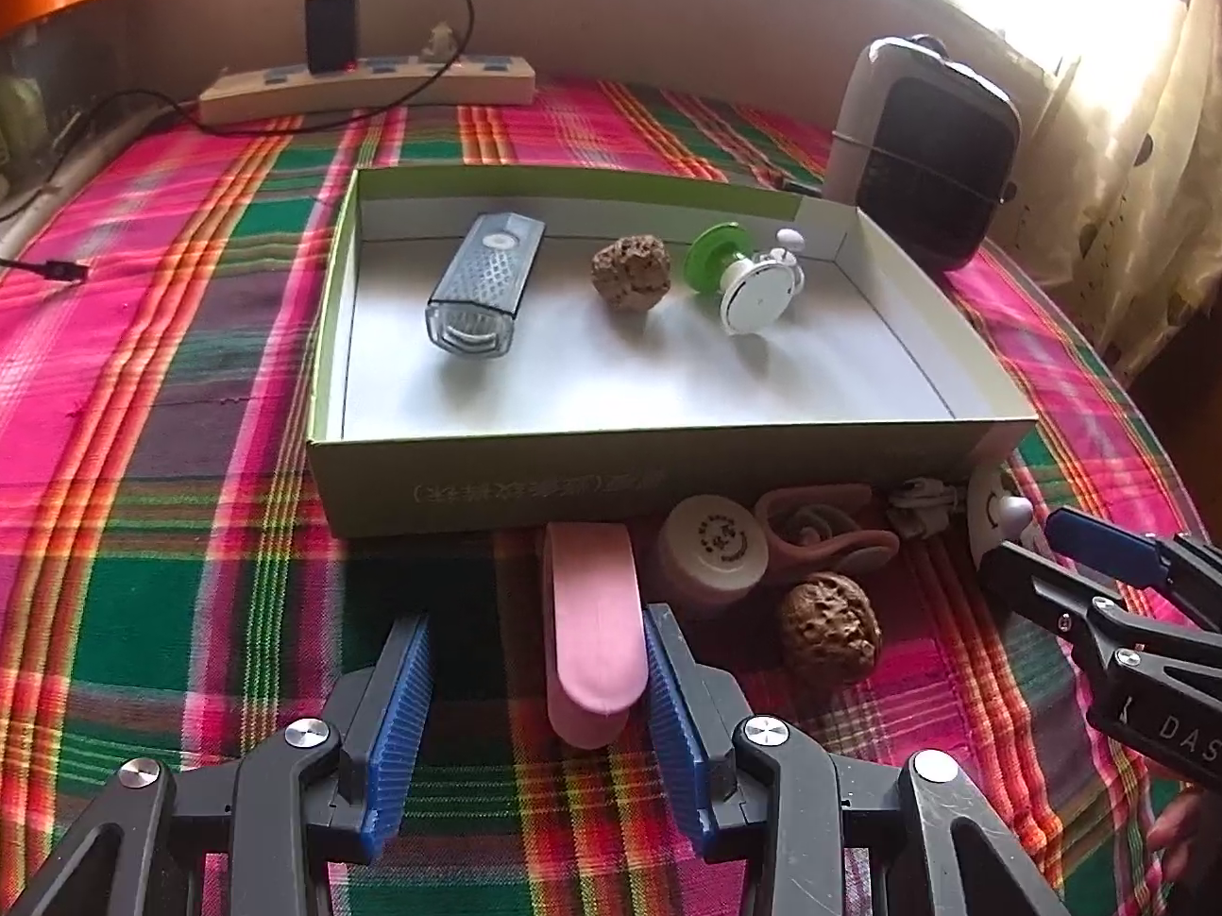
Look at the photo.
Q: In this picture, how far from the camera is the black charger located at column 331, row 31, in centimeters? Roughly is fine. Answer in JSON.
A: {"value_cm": 31}
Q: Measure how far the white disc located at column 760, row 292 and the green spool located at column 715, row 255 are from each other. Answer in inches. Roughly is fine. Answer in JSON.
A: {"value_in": 1}
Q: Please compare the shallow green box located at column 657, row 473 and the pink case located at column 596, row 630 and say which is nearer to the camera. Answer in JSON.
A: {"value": "pink case"}
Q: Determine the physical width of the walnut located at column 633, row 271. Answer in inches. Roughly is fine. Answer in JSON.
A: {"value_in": 1}
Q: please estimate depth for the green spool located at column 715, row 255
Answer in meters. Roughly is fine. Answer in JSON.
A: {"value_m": 0.20}
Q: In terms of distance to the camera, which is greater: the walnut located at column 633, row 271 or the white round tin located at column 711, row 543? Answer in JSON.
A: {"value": "walnut"}
